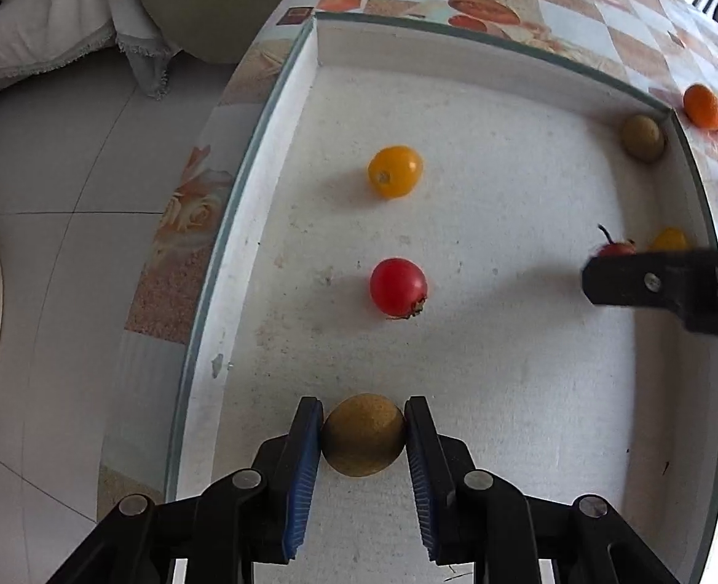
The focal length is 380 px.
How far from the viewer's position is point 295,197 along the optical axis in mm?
156

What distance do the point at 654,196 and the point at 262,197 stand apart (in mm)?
204

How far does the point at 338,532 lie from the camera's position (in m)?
0.115

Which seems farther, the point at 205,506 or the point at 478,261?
the point at 478,261

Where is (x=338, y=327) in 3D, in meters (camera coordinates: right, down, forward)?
(-0.008, 0.013, 0.139)

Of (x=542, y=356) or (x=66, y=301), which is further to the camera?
(x=66, y=301)

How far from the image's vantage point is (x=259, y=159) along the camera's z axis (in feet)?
0.439

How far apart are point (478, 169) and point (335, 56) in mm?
98

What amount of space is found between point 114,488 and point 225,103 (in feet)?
0.651

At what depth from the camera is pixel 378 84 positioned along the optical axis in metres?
0.177

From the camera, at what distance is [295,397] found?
131 millimetres

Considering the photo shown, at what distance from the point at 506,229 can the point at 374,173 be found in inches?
2.36

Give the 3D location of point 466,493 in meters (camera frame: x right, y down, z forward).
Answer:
(0.022, 0.041, 0.068)

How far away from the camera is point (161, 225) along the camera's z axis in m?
0.159

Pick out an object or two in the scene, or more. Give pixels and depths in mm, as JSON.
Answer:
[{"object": "white tray", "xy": [262, 185], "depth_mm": 143}, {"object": "brown kiwi", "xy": [363, 434], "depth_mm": 101}, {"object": "yellow tomato", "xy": [394, 170], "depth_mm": 140}, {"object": "red tomato", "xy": [396, 287], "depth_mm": 126}]

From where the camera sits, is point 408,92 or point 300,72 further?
point 408,92

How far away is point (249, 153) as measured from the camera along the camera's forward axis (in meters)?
0.129

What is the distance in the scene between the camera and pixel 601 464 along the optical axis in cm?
12.0
